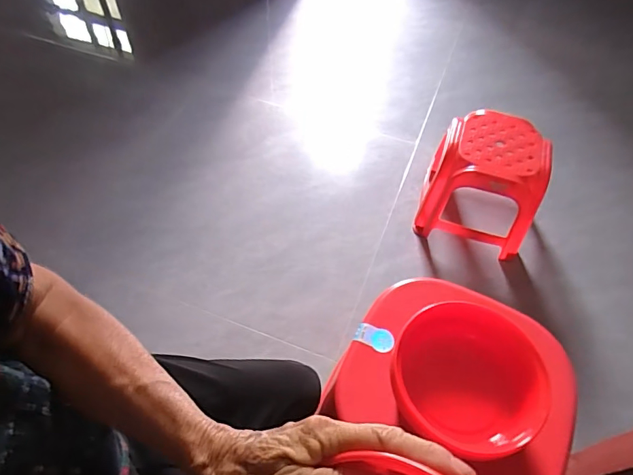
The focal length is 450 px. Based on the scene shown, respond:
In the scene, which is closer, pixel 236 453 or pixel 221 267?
pixel 236 453

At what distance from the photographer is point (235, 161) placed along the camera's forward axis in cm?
144.5

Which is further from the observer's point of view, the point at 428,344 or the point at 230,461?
the point at 428,344

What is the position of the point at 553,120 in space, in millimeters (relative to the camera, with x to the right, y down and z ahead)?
(846, -419, 1596)

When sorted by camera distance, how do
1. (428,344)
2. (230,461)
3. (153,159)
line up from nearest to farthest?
1. (230,461)
2. (428,344)
3. (153,159)

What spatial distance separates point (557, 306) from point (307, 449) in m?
1.152

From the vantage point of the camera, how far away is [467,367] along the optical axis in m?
0.543

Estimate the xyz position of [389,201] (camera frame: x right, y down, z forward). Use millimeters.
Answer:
(218, -106, 1333)

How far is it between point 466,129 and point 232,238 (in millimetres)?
693

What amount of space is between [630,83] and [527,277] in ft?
3.166

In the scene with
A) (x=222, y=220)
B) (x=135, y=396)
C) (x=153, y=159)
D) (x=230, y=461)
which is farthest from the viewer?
(x=153, y=159)

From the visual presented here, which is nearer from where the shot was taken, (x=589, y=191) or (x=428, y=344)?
(x=428, y=344)

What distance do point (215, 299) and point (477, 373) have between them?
2.461 ft

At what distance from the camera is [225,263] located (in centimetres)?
120.6

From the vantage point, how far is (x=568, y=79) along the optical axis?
168.8cm

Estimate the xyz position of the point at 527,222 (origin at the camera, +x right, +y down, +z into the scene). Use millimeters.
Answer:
(530, -38, 1126)

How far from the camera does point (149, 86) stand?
6.077ft

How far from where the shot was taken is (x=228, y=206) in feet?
4.326

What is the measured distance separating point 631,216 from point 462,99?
0.700m

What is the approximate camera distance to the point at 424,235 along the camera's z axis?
1.271 meters

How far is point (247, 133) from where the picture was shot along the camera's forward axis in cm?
151.9

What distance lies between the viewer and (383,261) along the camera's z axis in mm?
1214

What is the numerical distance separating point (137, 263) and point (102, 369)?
99.0 centimetres
